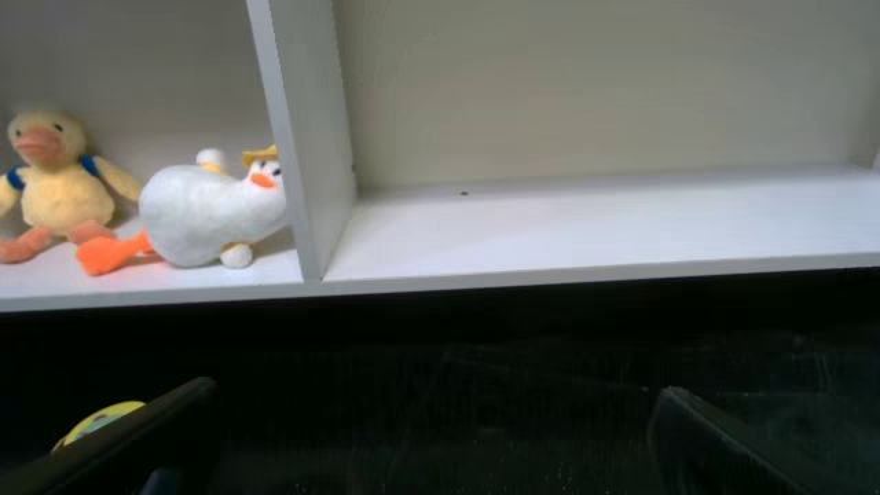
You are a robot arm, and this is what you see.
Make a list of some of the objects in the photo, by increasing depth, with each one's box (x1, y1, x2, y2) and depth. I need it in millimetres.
1. white duck plush toy: [77, 146, 286, 275]; 314 mm
2. yellow duck plush toy: [0, 113, 142, 264]; 380 mm

